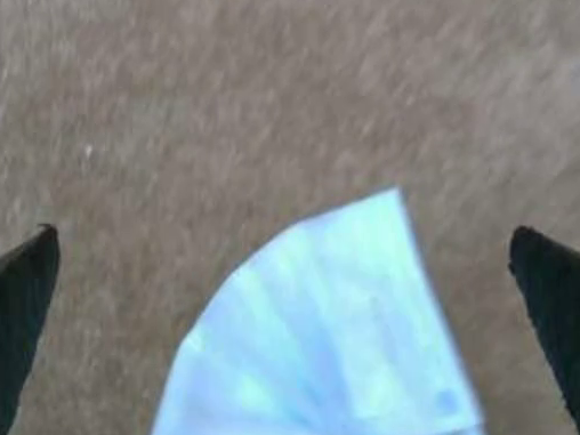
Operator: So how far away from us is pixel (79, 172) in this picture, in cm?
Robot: 28.9
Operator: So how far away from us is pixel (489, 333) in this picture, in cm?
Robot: 25.2
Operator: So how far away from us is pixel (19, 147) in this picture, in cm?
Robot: 29.5
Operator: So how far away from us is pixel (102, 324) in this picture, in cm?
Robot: 26.2
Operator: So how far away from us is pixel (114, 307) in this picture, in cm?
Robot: 26.5
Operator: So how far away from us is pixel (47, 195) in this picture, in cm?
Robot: 28.6
